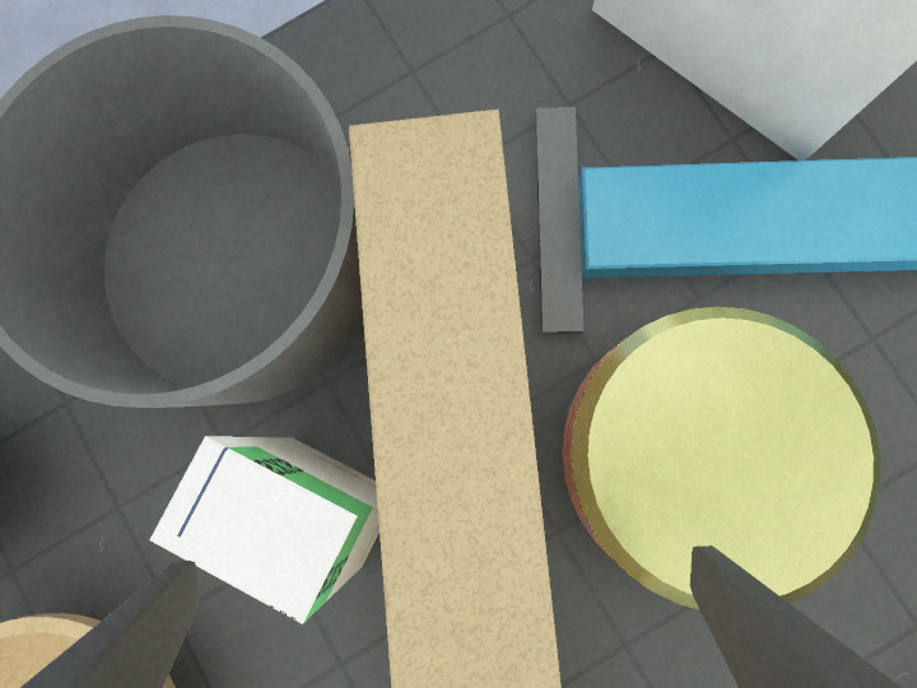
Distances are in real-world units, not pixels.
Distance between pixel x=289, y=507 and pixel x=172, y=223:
0.131 m
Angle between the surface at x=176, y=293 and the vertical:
90°
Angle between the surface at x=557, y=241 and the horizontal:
0°
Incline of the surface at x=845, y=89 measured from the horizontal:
90°
